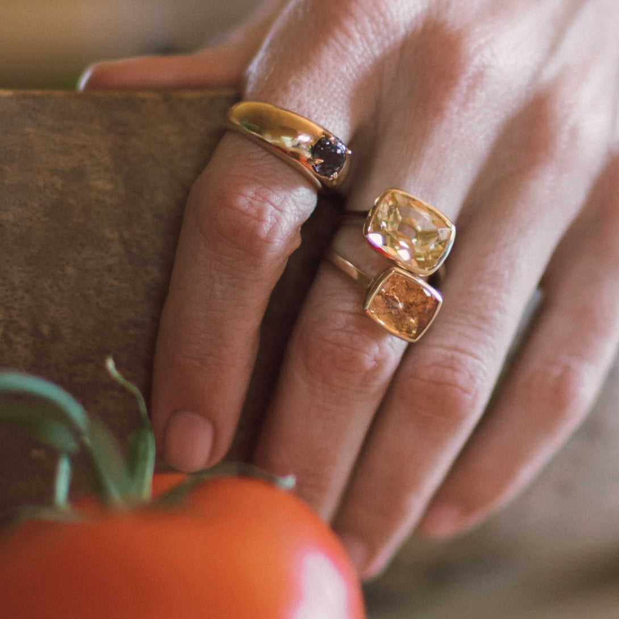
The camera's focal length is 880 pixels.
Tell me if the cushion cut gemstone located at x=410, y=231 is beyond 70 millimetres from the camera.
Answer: Yep.
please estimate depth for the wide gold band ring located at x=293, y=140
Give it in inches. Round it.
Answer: 5
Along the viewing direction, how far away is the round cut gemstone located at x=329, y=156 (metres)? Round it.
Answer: 0.14
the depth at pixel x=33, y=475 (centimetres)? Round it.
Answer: 14
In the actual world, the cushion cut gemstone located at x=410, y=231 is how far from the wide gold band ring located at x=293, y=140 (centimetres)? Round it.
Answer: 2
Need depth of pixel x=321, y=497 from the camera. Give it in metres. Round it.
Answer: 0.15
